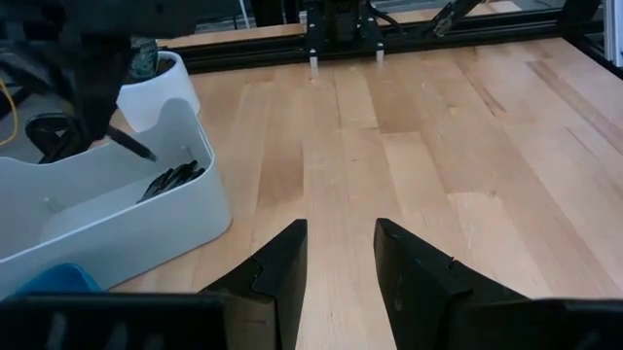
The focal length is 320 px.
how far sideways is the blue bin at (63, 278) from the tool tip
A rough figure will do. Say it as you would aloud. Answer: left: eighteen centimetres
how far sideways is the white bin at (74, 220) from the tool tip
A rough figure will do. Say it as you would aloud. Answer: left: twenty-six centimetres
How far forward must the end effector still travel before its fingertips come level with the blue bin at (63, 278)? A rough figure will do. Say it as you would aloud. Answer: eight centimetres
